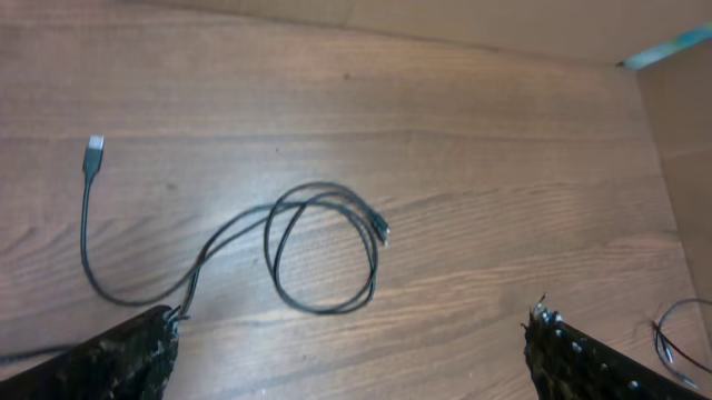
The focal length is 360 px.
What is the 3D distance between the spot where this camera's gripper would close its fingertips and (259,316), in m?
0.35

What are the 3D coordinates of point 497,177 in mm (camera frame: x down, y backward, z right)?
(-39, -599, 233)

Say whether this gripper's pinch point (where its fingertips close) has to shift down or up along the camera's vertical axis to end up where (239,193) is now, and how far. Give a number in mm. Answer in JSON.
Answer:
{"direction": "up", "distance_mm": 42}

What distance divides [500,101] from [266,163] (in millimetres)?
431

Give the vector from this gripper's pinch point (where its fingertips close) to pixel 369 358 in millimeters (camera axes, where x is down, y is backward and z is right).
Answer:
(164, -357, 17)

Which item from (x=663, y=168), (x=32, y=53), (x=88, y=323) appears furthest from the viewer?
(x=663, y=168)

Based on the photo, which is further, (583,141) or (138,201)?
(583,141)

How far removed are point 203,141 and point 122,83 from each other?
4.05 inches

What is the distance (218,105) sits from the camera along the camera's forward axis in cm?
43.5

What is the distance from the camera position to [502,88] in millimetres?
643

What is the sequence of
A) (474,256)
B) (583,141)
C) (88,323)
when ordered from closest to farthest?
(88,323)
(474,256)
(583,141)

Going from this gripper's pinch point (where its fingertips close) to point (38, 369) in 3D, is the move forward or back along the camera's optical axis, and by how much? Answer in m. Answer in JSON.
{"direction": "back", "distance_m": 0.035}

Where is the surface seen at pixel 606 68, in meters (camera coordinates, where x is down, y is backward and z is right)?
(-0.295, -0.795, 0.555)

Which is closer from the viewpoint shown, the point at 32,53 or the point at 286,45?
the point at 32,53

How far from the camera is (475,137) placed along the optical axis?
0.59 m

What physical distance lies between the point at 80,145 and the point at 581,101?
0.84 metres

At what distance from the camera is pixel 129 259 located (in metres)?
0.37

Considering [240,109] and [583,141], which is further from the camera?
[583,141]

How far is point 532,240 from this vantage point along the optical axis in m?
0.60

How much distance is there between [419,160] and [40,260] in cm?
45.8

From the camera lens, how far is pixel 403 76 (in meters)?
0.56

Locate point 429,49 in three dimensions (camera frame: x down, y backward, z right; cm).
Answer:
(-24.8, -59.0, 11.9)

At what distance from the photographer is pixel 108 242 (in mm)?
364

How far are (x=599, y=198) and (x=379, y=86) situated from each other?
496mm

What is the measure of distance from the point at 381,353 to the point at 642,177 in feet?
2.33

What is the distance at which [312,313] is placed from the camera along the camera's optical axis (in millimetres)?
433

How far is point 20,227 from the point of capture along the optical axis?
1.110 feet
